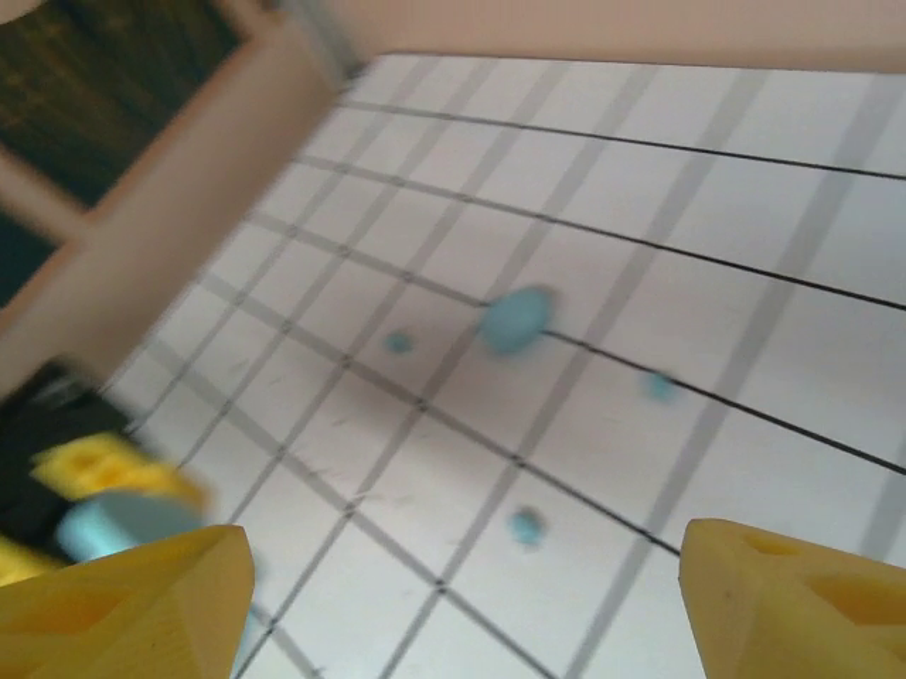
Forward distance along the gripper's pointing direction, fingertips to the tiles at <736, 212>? 0.355 m
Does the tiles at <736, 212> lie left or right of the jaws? right
